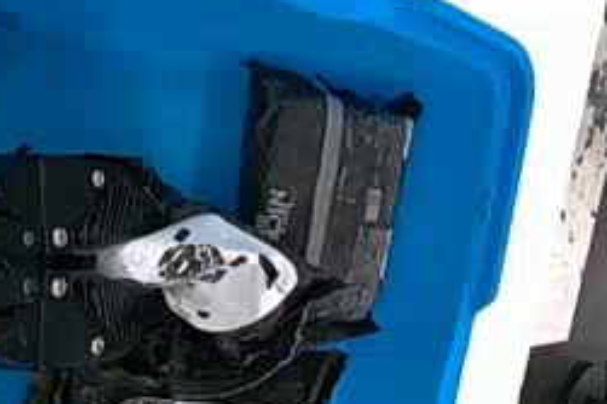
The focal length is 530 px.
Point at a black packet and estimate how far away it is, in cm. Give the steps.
Pixel: (327, 143)
Endpoints: (242, 185), (396, 216)
Size in the image = √((396 - 242)² + (216 - 185)²) = 157 px
Real size ≈ 7.1 cm
Depth = focal length · real size / size in the image = 530 · 7.1 / 157 = 24.0 cm
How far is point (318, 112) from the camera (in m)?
0.21
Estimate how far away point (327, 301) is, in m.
0.24
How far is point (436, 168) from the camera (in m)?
0.25
